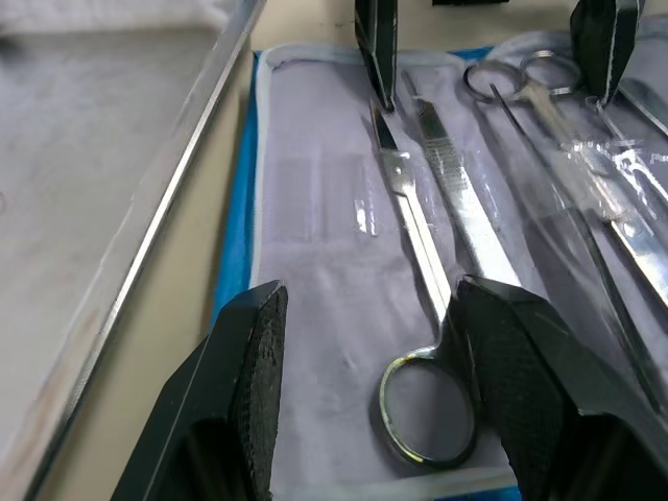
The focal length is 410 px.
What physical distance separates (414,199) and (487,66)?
0.251ft

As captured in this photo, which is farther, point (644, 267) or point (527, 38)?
point (527, 38)

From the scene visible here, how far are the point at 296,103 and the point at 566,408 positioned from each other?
0.428 ft

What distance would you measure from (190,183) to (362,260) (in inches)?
3.04

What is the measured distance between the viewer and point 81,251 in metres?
0.140

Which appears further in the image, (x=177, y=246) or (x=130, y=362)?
(x=177, y=246)

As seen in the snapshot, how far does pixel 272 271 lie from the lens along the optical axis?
107 millimetres

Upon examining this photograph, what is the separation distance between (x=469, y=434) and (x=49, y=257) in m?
0.144

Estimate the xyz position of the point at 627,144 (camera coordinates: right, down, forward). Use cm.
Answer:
(9.4, -3.4, 12.9)

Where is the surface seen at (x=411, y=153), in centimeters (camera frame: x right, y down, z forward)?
(2.5, -3.2, 13.4)

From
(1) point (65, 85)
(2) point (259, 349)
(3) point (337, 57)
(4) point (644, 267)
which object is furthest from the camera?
(1) point (65, 85)

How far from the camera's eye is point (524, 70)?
0.156 m

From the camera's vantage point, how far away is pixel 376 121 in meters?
0.144

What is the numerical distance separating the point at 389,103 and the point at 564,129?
0.195ft

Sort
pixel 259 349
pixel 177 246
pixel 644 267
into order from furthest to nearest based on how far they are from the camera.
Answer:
pixel 177 246, pixel 644 267, pixel 259 349

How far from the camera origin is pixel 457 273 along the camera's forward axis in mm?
103

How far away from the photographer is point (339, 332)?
0.101m

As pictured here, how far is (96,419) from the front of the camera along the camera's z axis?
103 mm

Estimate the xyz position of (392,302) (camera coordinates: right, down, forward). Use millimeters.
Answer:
(15, 13, 104)

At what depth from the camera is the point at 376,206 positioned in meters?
0.122

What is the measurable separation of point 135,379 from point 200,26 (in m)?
0.182

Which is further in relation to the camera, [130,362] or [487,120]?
[487,120]

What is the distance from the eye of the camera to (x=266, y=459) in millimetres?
69
